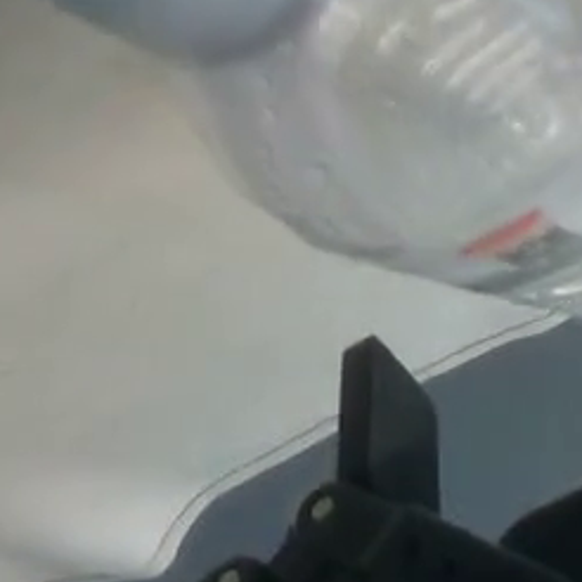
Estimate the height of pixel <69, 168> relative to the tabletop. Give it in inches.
0 inches
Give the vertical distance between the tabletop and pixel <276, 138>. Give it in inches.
2 inches
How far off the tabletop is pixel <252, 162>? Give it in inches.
2 inches
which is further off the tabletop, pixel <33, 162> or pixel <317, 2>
pixel <317, 2>
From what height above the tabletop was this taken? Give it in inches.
5 inches
